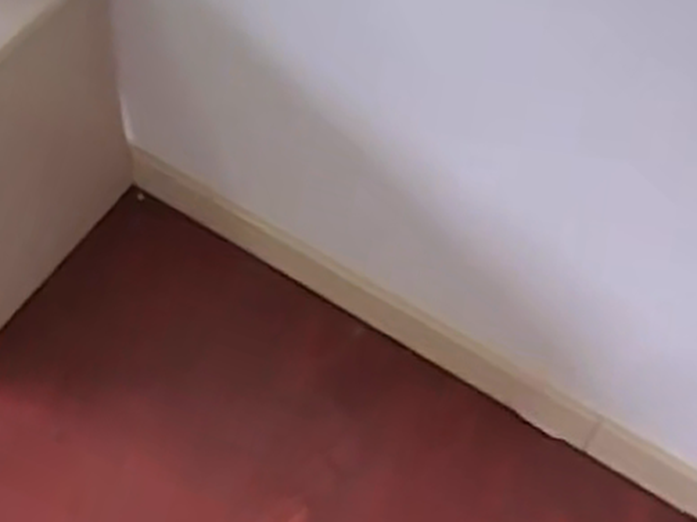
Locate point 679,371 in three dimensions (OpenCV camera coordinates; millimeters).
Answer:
(383, 128, 1297)

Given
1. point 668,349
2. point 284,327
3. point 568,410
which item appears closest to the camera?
point 668,349

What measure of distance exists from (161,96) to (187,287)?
1.039 feet

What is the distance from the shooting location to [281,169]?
55.95 inches

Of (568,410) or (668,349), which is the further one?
(568,410)

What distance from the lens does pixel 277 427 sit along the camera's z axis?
1501 mm

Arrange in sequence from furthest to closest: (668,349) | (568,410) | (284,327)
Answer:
1. (284,327)
2. (568,410)
3. (668,349)

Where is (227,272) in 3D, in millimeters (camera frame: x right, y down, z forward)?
(-185, 17, 1647)

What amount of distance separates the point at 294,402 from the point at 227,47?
1.669 feet

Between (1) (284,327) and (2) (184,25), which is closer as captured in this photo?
(2) (184,25)

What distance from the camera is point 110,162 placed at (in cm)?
157.6

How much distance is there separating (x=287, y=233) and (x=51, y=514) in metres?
0.49

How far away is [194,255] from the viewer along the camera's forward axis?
1.64 m

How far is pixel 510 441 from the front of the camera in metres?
1.49

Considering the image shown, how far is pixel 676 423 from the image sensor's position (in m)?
1.36

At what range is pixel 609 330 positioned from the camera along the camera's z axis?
1292 millimetres

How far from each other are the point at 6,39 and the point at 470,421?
2.610ft

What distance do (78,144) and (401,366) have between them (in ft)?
1.83

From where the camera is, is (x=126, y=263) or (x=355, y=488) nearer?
(x=355, y=488)

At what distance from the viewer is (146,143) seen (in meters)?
1.57

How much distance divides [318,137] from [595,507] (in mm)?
602

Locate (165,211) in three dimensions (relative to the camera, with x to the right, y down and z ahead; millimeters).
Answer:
(-281, -76, 1638)

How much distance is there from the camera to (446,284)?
136.0 centimetres
